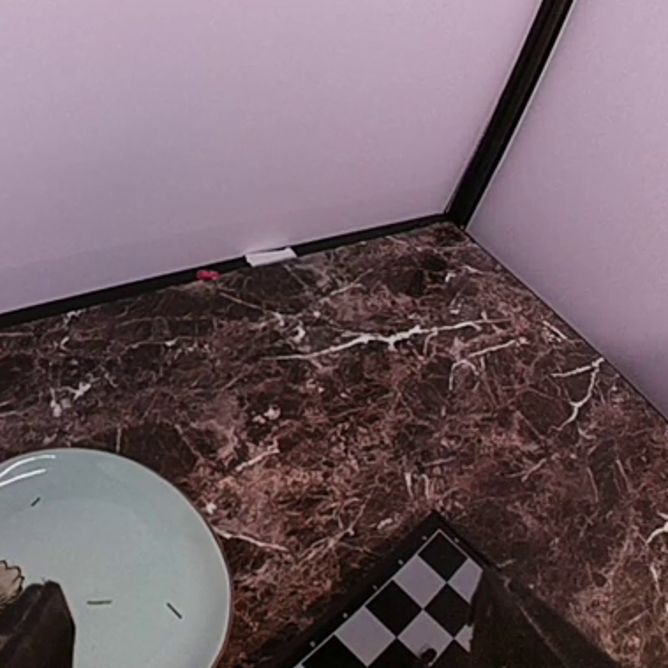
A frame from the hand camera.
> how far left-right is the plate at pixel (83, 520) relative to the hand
Left 12.1 centimetres.
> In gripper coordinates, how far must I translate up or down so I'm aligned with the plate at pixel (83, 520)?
Down 20.5 centimetres.
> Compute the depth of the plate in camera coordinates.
Around 37.8 centimetres.
